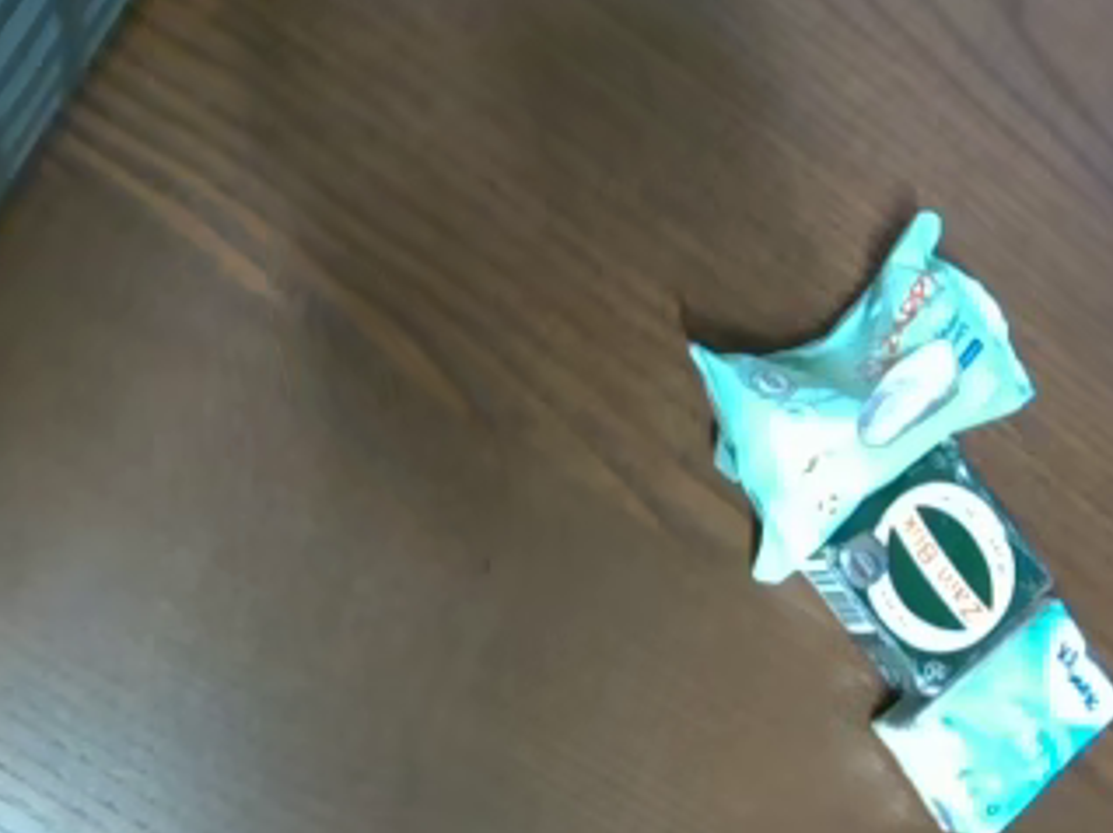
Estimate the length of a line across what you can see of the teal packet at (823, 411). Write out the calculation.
True span ≈ 10.8 cm
Edges: (722, 471), (1000, 308)
Span in the image = √((1000 − 722)² + (471 − 308)²) = 322 px
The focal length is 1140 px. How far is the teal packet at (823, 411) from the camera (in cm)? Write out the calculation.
Distance from the camera = focal length × true span / span in the image = 1140 × 10.8 / 322 = 38.2 cm
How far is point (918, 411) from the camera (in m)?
0.361
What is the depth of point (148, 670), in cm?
33.9
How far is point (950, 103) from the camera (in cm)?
40.5
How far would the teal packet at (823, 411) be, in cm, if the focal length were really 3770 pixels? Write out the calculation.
Distance from the camera = focal length × true span / span in the image = 3770 × 10.8 / 322 = 126.4 cm
